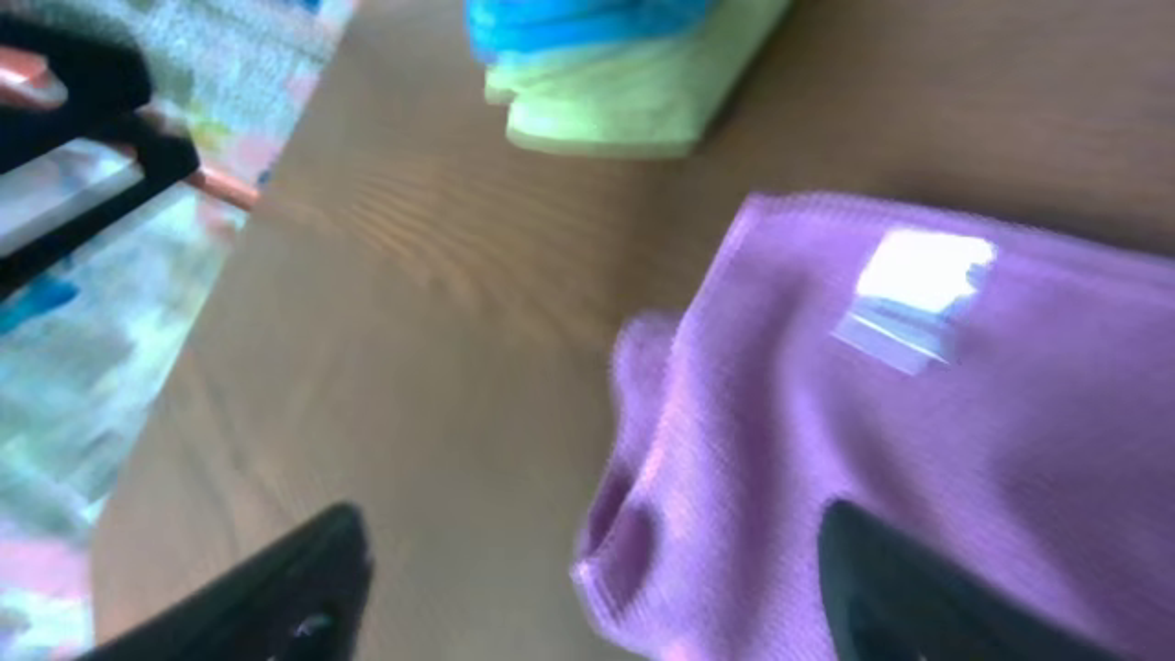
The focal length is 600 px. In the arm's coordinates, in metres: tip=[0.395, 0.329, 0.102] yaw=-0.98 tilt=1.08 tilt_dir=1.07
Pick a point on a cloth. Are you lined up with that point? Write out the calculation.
Cloth: at (621, 100)
Spot straight below the gripper: (759, 573)
Error right in the picture ~ -0.047 m
Error up in the picture ~ 0.201 m
Picture right, in the arm's axes = (cos(yaw), sin(yaw)) = (cos(-0.98), sin(-0.98)) = (0.557, -0.830)
Picture up, in the arm's axes = (-sin(yaw), cos(yaw)) = (0.830, 0.557)
Move = error right * picture right + error up * picture up = -0.047 * (0.557, -0.830) + 0.201 * (0.830, 0.557) = (0.141, 0.151) m
New position = tip + move = (0.395, 0.329) + (0.141, 0.151) = (0.536, 0.480) m
Distance to move = sqrt(0.141**2 + 0.151**2) = 0.207 m
Lined up (within 0.02 m)? 0.207 >= 0.02, so no
